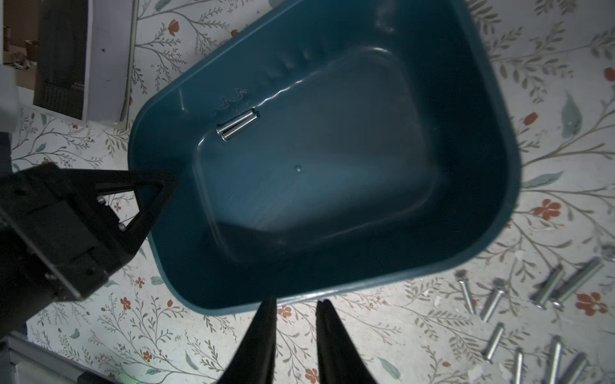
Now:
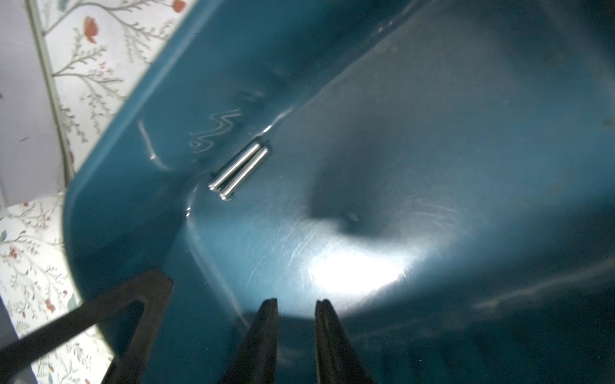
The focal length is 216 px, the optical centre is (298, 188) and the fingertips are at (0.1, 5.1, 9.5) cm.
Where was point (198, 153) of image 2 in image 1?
[219, 109]
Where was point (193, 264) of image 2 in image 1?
[193, 182]
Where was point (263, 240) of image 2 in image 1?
[242, 175]
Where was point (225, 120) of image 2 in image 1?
[240, 93]
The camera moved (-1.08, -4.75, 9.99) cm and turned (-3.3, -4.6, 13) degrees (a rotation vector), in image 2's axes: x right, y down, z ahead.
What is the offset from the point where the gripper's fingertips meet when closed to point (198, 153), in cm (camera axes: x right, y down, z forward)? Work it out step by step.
In image 1: (219, 109)
Lens distortion: small, but non-square pixels can throw off triangulation
Depth by eye ≈ 11.3 cm
Right of the camera = (x - centre x) · depth / focal length = (198 - 298) · 11.3 / 216 = -5.2 cm
Down from the camera = (y - centre y) · depth / focal length = (153 - 188) · 11.3 / 216 = -1.8 cm
Offset = (right, down, depth) - fingertips = (-5.2, -1.8, 11.3) - (0.1, 5.1, 9.5) = (-5.3, -6.9, 1.8) cm
Between the fingers? no
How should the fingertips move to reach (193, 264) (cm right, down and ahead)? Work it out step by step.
In image 1: (193, 182)
Lens distortion: small, but non-square pixels can throw off triangulation
Depth by eye ≈ 15.2 cm
Right of the camera ≈ -7.4 cm
Down from the camera ≈ 5.0 cm
Offset = (right, down, depth) - fingertips = (-7.4, 5.0, 15.2) - (0.1, 5.1, 9.5) = (-7.5, -0.1, 5.7) cm
Between the fingers? no
